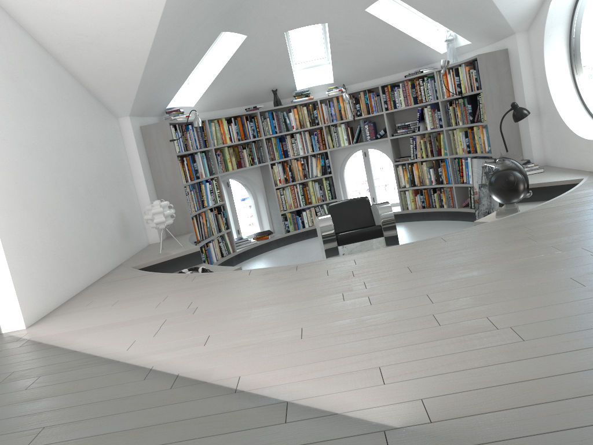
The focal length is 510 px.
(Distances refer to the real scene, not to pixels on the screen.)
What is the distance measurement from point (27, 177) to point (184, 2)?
1.96 metres

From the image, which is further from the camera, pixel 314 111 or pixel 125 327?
pixel 314 111

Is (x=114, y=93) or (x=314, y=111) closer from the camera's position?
(x=114, y=93)

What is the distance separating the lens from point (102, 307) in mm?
3532

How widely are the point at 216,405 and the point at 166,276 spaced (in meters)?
2.38

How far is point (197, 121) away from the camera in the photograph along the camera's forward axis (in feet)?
19.8

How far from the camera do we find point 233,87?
23.7 ft

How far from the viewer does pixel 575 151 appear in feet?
16.4

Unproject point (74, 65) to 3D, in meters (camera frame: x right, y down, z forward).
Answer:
(-2.04, -1.30, 4.71)

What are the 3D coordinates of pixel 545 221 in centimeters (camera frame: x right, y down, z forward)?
(164, 9, 339)

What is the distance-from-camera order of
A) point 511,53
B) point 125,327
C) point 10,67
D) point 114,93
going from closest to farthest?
point 125,327 < point 10,67 < point 114,93 < point 511,53

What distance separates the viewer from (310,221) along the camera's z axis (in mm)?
7892

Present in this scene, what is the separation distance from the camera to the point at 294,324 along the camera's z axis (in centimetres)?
246

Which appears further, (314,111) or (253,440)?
(314,111)

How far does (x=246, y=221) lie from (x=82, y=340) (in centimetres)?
2524

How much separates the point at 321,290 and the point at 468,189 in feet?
15.6

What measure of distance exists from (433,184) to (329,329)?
5321 mm

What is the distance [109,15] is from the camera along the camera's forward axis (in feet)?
13.7

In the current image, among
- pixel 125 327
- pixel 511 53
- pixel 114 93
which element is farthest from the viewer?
pixel 511 53

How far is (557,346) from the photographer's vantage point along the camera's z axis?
5.74ft

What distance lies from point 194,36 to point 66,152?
72.4 inches

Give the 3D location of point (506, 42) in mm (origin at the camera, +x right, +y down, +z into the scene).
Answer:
(2378, -1869, 5815)

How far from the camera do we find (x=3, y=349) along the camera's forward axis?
303 centimetres
